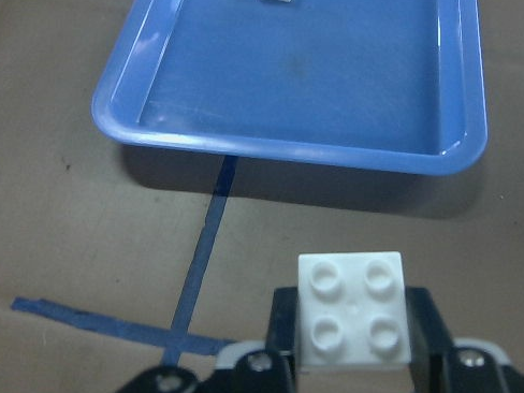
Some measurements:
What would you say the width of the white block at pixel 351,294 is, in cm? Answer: 3.1 cm
